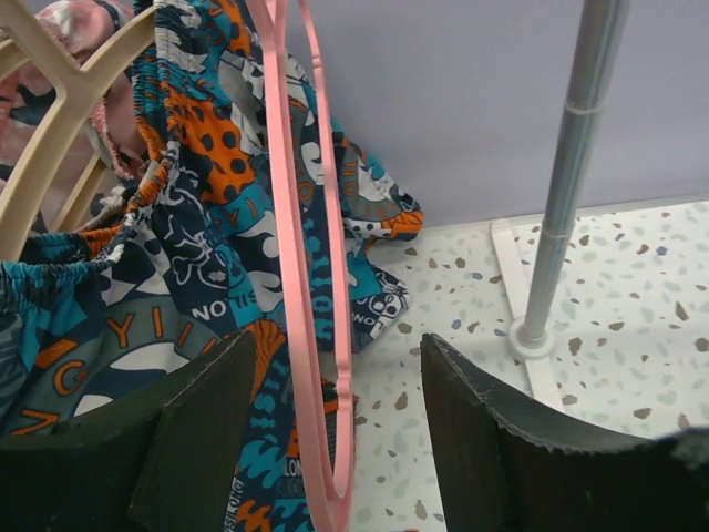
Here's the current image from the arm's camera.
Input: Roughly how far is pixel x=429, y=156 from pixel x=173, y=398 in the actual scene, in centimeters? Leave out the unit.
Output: 53.8
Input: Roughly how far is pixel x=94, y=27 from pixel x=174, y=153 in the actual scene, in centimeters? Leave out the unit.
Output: 18.3
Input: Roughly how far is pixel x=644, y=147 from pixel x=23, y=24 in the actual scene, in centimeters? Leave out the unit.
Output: 63.6
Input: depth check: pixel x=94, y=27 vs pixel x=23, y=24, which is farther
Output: pixel x=94, y=27
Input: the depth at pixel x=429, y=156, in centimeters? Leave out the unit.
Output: 57.8
